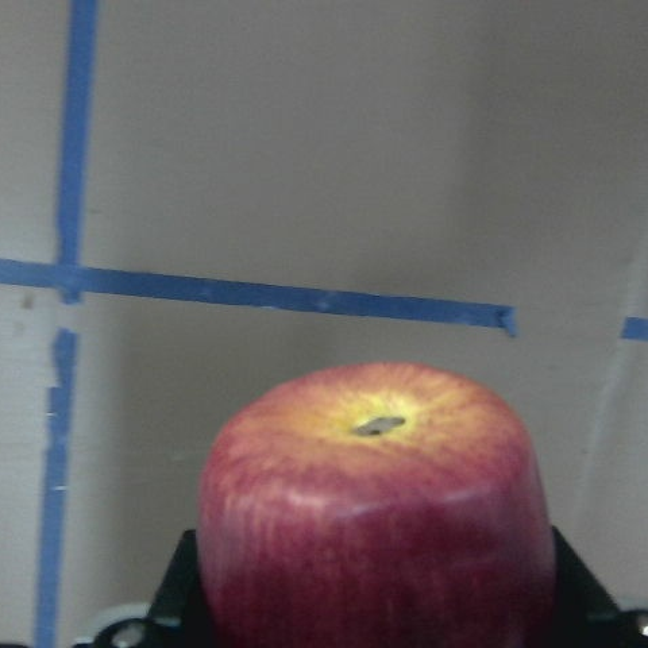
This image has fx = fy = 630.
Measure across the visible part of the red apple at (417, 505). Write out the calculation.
Physical size ≈ 8.7 cm
Endpoints: (200, 505), (544, 505)
Size in pixels = 544 - 200 = 344 px
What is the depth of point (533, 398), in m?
0.28
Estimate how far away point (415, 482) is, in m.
0.14
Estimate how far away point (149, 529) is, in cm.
27.9
